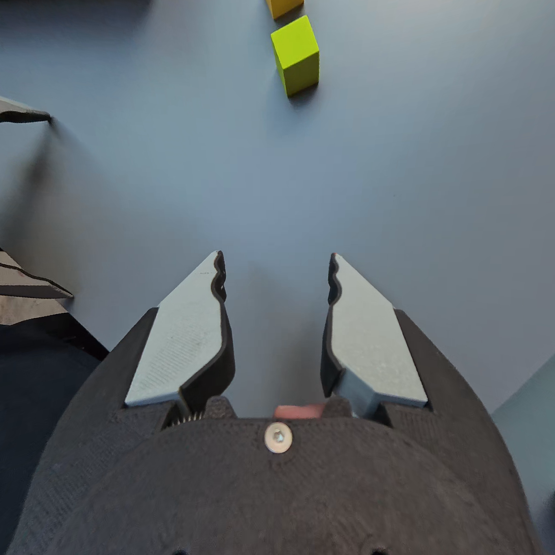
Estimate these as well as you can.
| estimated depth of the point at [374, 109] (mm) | 169 |
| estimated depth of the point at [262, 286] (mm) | 186 |
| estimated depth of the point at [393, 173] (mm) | 168 |
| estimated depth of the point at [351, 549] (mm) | 37 |
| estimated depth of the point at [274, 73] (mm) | 180 |
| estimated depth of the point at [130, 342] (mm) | 76 |
